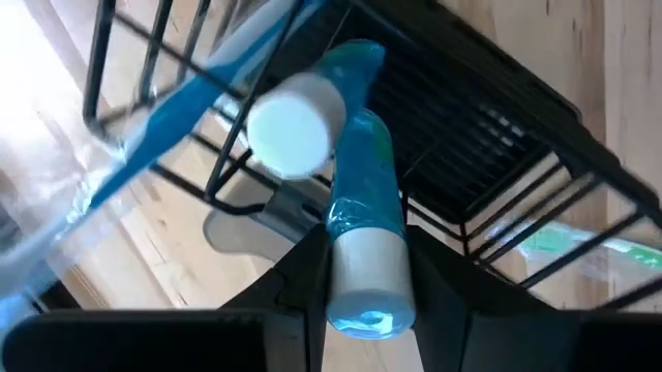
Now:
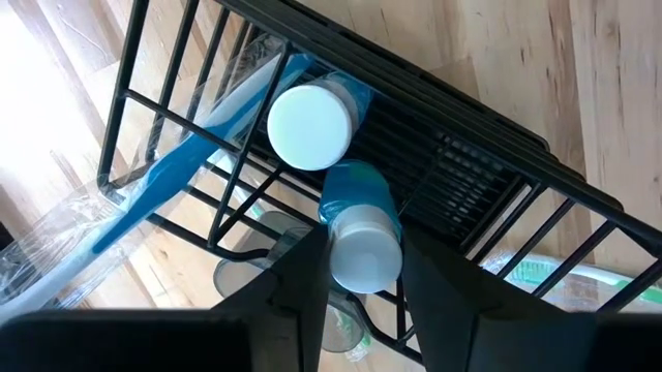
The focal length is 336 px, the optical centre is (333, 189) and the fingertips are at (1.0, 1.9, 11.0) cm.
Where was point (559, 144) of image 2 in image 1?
[579, 103]
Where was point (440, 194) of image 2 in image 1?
[451, 155]
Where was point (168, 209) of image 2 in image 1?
[170, 159]
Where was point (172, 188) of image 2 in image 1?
[174, 135]
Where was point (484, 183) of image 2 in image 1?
[501, 148]
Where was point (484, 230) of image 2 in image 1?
[494, 197]
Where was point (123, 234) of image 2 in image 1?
[123, 185]
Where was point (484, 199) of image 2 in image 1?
[498, 166]
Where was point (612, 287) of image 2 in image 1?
[624, 254]
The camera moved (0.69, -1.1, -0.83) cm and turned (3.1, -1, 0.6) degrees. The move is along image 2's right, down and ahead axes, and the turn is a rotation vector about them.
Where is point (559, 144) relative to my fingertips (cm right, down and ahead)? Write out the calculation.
Match in image 1: (579, 103)
Lens distortion: small
Corrected for the turn = (579, 103) rotated by (-3.1, 1, -0.6) degrees = (584, 119)
Disparity in x = 584 - 559 = 25 px
Pixels from centre = 584 - 333 = 251 px
Depth = (focal length × move right - pixels from centre × move ahead) / disparity = (336 × 0.69 - 251 × (-0.83)) / 25 = (231.84 - (-208.33)) / 25 = 440.17 / 25 = 17.6 cm
Right of the camera ≈ 12.0 cm
Down from the camera ≈ -2.4 cm
Offset = (right, down, depth) - fingertips = (12.0, -2.4, 17.6) - (1.0, 1.9, 11.0) = (11.0, -4.3, 6.6) cm
Between the fingers? no
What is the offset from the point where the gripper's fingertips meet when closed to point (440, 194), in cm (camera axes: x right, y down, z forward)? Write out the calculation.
Match in image 1: (451, 155)
Lens distortion: small
Corrected for the turn = (451, 155) rotated by (-3.1, 1, -0.6) degrees = (457, 172)
Disparity in y = 172 - 194 = -22 px
Pixels from centre = 172 - 189 = -17 px
Depth = (focal length × move down - pixels from centre × move ahead) / disparity = (336 × (-1.1) - (-17) × (-0.83)) / (-22) = (-369.6 - 14.11) / (-22) = -383.71 / (-22) = 17.4 cm
Right of the camera = (x - centre x) × depth / focal length = (440 - 333) × 17.4 / 336 = 5.5 cm
Down from the camera = (y - centre y) × depth / focal length = (194 - 189) × 17.4 / 336 = 0.3 cm
Offset = (right, down, depth) - fingertips = (5.5, 0.3, 17.4) - (1.0, 1.9, 11.0) = (4.5, -1.6, 6.4) cm
Between the fingers? no
